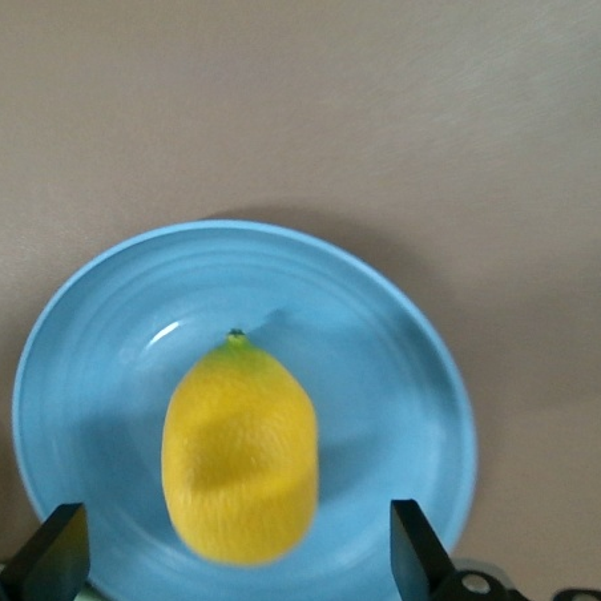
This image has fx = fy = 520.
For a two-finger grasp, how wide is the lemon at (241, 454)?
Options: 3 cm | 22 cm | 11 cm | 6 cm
6 cm
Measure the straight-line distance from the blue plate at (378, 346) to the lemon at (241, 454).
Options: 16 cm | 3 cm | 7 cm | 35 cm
7 cm
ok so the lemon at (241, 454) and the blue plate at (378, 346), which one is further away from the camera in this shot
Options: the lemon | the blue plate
the blue plate
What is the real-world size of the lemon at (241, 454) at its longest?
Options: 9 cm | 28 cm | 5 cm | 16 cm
9 cm
